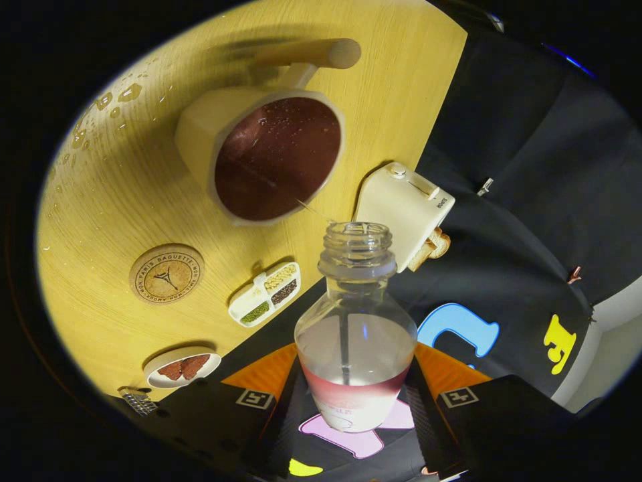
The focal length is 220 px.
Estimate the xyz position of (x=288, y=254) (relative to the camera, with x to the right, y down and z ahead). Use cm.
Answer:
(-5.8, 2.7, 38.3)

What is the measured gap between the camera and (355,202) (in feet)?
1.487

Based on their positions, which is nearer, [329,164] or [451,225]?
[329,164]

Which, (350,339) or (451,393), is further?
(350,339)

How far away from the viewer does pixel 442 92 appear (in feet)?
1.058

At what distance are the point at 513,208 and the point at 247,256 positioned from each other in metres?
1.084

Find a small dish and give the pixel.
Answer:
(182, 367)

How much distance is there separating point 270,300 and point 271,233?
0.139m

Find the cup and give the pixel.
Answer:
[263,150]

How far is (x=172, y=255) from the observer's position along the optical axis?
0.177 m

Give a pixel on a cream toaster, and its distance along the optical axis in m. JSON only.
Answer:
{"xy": [404, 211], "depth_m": 0.350}

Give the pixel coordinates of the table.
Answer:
[113,200]

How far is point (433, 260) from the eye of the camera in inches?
27.19

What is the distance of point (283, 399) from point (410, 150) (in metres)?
0.554

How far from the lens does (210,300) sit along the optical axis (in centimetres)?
27.4

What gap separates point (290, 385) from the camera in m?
0.081

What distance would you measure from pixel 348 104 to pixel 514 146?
0.839 metres

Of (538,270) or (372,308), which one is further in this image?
(538,270)

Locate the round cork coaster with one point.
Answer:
(167,272)

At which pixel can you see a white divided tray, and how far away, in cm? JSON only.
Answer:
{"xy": [265, 293], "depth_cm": 34.3}

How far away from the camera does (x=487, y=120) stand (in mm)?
558

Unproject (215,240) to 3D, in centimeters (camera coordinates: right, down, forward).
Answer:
(-11.9, -0.2, 22.6)

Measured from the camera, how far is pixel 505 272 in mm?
646
